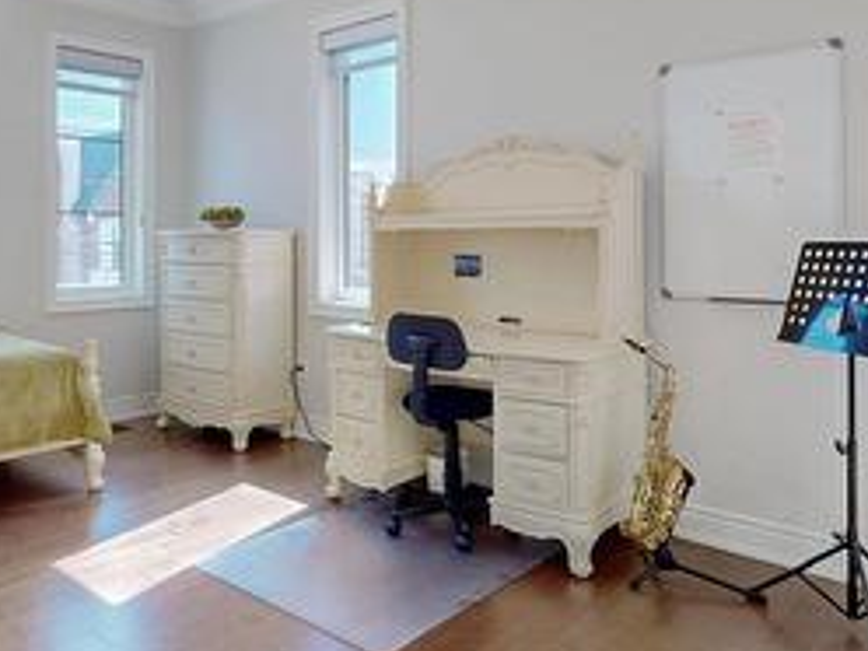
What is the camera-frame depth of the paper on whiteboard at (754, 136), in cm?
283.0
